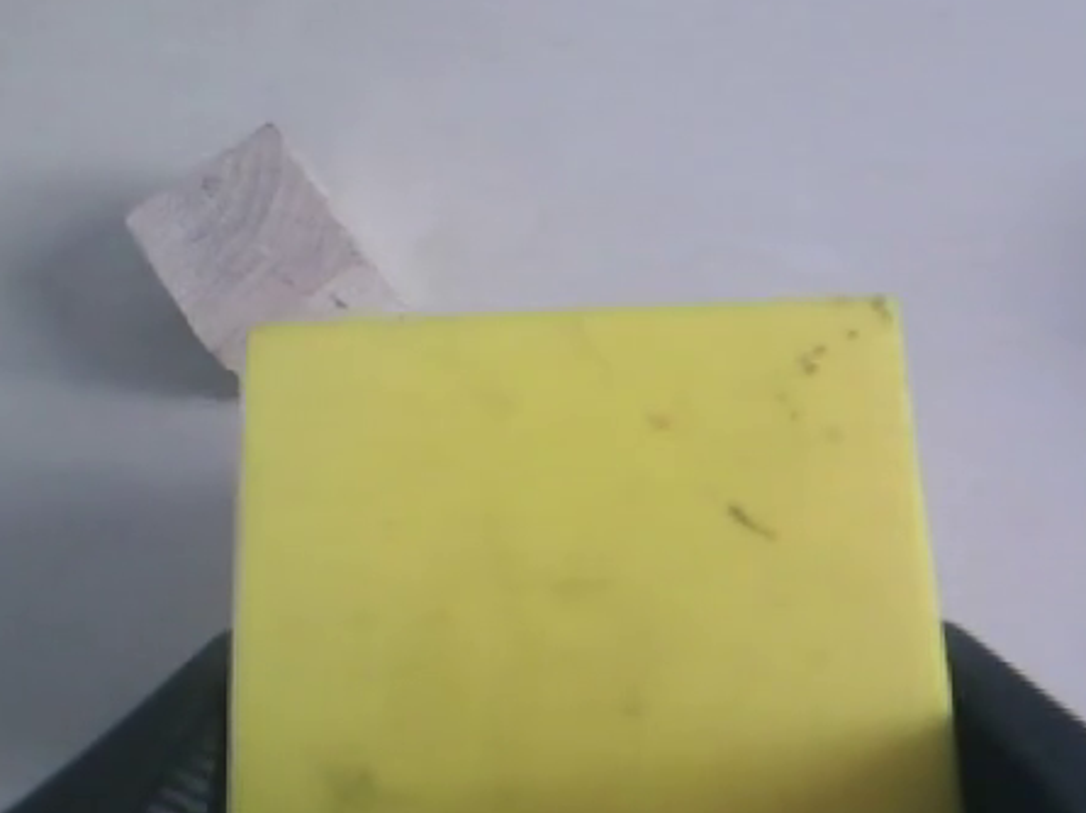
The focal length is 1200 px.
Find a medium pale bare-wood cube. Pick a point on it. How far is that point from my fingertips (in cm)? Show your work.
Where the fingertips would meet: pixel (589, 715), depth ≈ 12.0 cm
Medium pale bare-wood cube: pixel (249, 247), depth ≈ 25.4 cm
Ahead = object depth − fingertip depth = 25.4 − 12.0 = 13.4 cm
Right of the fingertips ≈ -7.0 cm
Down from the fingertips ≈ -6.1 cm
Distance = √(ahead² + right² + down²) = √(13.4² + (-7.0)² + (-6.1)²) = 16.3 cm
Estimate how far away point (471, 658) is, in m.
0.095
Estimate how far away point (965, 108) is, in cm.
29.1
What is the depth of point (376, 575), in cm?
9.7
